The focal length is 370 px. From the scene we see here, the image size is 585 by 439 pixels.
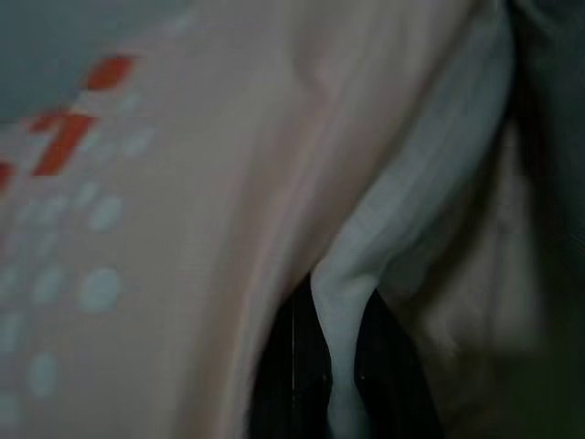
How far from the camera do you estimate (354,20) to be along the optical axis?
0.307 ft

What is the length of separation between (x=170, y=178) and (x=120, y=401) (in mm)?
56

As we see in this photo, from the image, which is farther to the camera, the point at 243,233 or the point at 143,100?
the point at 143,100

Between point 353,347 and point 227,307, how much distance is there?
27mm

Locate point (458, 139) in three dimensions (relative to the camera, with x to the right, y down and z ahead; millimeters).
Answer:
(42, -20, 93)

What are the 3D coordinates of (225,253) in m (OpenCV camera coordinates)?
(-0.015, 0.008, 0.083)

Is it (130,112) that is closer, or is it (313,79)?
(313,79)

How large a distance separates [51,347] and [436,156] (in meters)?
0.12

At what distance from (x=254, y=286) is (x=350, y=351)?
2.3 cm

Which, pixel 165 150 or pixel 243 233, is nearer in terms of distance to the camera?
pixel 243 233

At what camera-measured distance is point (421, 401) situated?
2.60 inches

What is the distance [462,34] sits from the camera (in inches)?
3.50

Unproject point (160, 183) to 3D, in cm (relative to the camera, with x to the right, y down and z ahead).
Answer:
(-3.7, -1.0, 10.4)

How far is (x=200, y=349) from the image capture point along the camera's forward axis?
0.08 meters

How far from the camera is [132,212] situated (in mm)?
106

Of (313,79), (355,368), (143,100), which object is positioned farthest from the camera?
(143,100)

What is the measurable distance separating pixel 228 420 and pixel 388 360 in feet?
0.10

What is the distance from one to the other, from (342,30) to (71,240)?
0.342 ft

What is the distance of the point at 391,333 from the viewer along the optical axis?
0.243ft

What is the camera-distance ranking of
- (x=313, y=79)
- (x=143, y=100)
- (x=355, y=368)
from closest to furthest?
1. (x=355, y=368)
2. (x=313, y=79)
3. (x=143, y=100)

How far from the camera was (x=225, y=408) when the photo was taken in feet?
0.23

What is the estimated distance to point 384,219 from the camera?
82 mm

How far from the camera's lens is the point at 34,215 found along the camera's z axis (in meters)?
0.15
